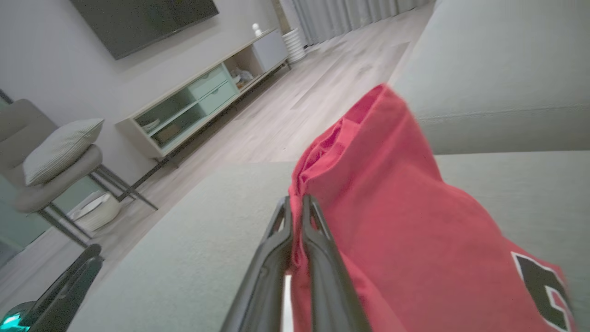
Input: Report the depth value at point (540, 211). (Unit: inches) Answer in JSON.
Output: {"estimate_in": 7.5}
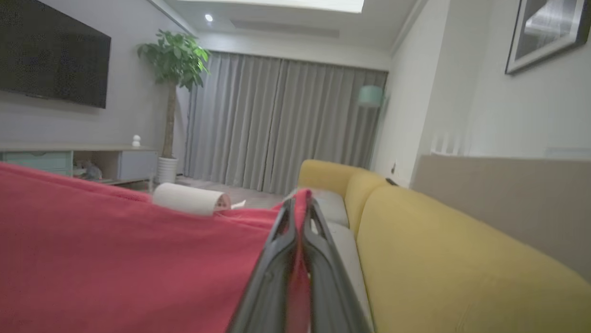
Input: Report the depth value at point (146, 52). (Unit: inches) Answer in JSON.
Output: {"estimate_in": 110.7}
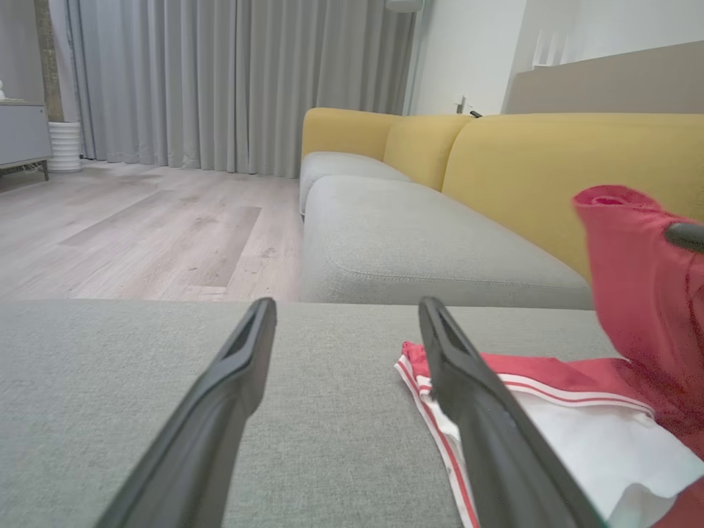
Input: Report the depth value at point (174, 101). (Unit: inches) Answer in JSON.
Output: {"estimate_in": 127.7}
